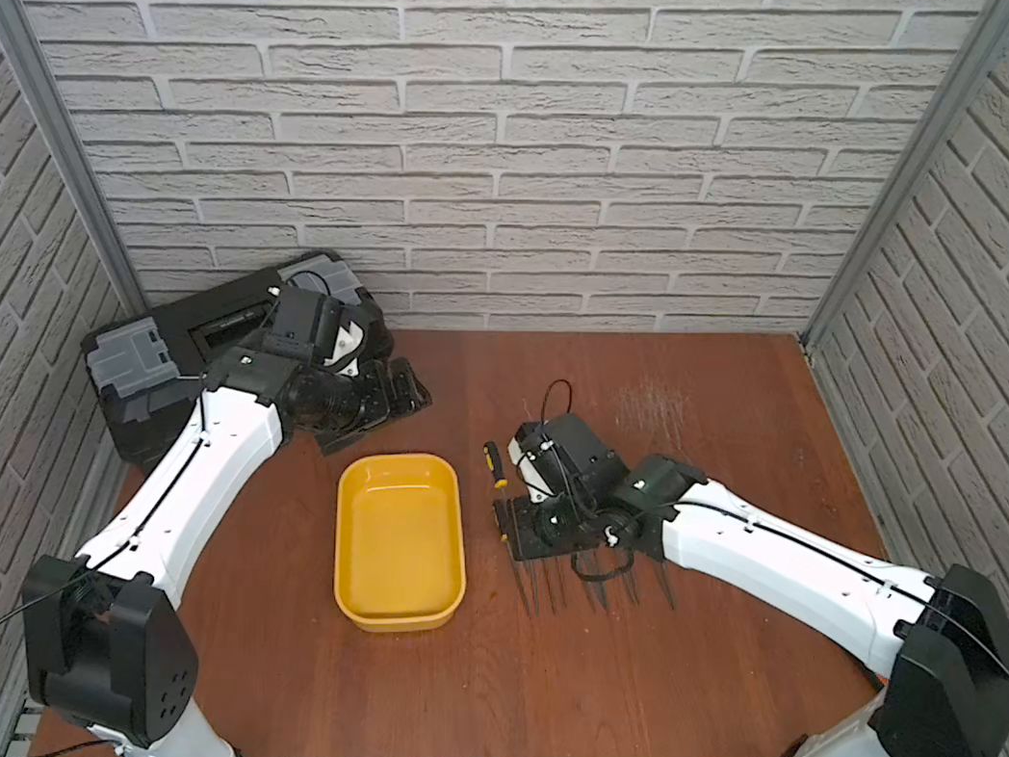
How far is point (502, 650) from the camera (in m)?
0.884
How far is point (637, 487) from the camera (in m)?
0.595
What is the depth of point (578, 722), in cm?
82.9
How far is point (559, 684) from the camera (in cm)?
86.0
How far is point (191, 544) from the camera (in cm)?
49.7
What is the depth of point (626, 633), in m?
0.900
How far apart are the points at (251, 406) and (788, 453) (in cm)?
86.2
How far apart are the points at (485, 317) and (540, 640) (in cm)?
58.4
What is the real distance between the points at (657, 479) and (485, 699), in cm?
41.1
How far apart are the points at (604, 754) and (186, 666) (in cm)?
53.8
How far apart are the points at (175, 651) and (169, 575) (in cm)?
5.2
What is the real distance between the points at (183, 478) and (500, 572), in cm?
54.2
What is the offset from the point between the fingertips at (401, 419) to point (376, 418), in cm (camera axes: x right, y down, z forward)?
-1.9, -0.4, -10.5
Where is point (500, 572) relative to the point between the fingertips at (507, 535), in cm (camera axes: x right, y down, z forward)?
-0.1, 7.1, 11.3
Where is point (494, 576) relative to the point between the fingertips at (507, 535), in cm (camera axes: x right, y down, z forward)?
-0.9, 7.6, 11.1
